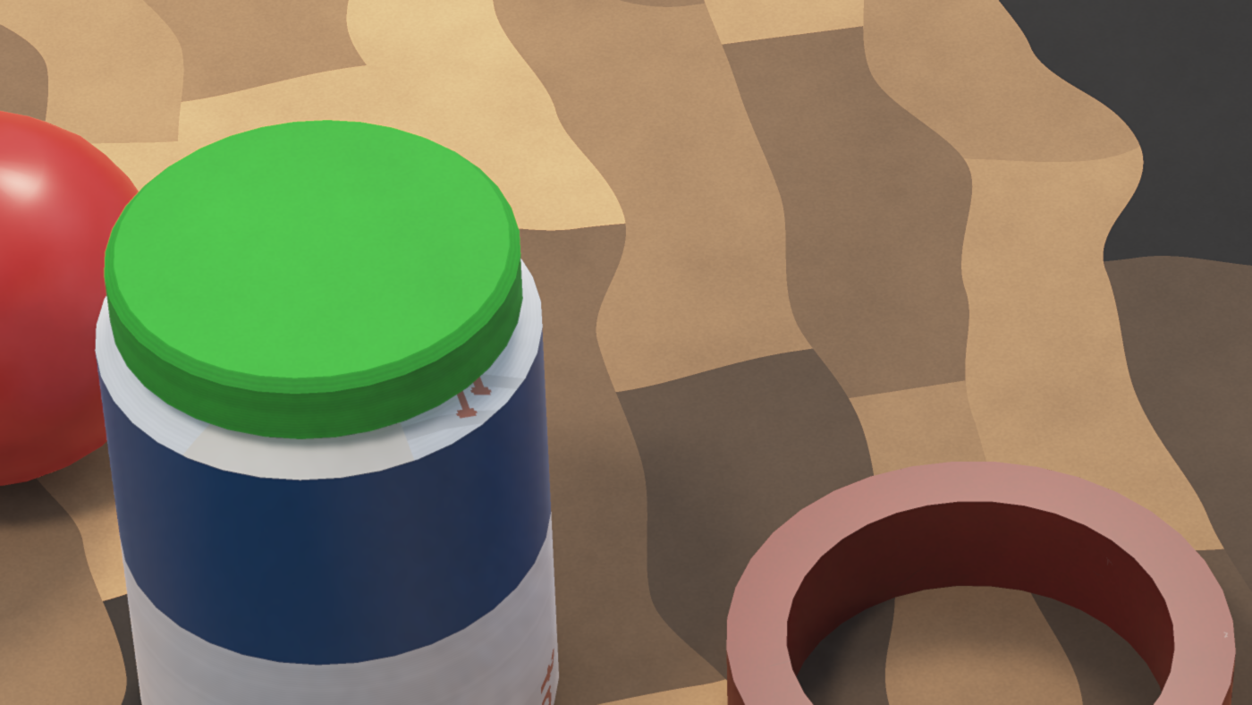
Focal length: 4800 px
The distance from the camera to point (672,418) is 103 centimeters.
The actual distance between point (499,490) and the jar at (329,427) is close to 4 centimeters.
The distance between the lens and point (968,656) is 97 centimeters.
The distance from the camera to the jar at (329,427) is 86 centimeters.
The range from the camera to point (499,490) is 89 centimeters.
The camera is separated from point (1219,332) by 104 centimeters.
